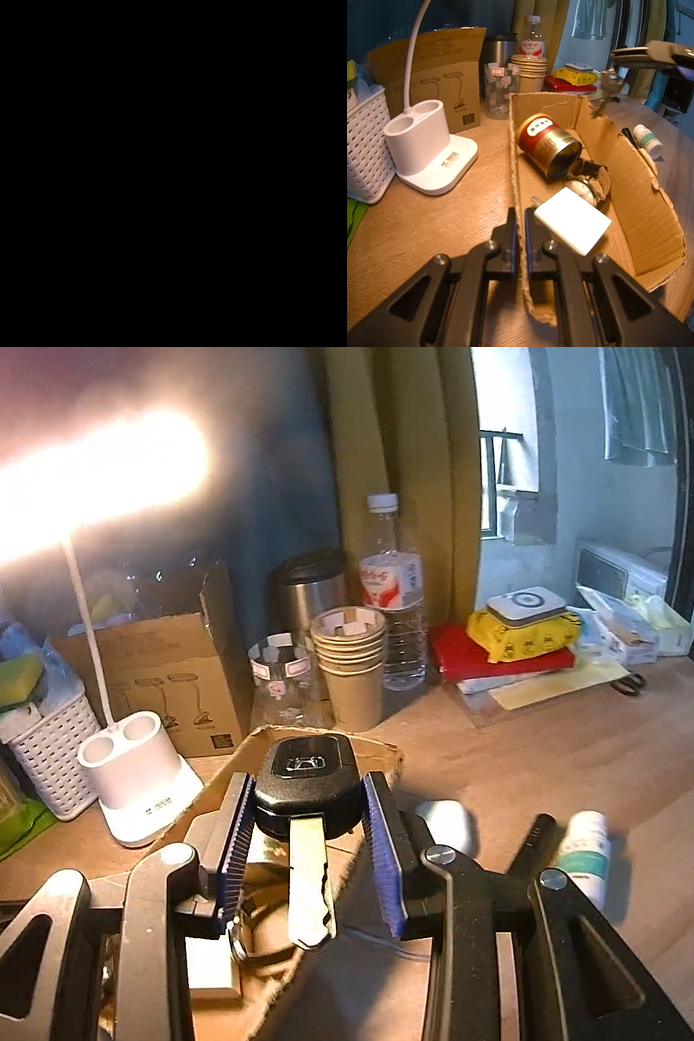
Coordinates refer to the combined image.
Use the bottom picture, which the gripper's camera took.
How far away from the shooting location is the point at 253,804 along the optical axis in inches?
4.24

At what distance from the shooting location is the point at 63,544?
16.3cm

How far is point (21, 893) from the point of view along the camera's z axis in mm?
225

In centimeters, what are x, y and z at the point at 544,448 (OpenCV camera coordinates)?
(117.5, -136.7, 164.0)

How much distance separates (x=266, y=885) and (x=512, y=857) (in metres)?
0.188

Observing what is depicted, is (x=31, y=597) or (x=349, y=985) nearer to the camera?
(x=349, y=985)

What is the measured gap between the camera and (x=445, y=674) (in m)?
0.424

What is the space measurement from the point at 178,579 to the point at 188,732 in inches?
6.35

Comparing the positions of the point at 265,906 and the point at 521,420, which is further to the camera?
the point at 521,420

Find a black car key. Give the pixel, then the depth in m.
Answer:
[308,778], 0.114 m

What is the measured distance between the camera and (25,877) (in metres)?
0.241

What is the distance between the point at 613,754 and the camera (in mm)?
326

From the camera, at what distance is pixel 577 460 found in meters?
1.638

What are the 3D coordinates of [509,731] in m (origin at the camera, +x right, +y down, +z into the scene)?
(0.172, 0.041, 0.379)

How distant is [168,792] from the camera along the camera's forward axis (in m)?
0.332

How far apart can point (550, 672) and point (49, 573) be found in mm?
642

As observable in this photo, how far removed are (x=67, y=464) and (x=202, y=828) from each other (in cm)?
17.0

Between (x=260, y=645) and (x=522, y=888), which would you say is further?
(x=260, y=645)
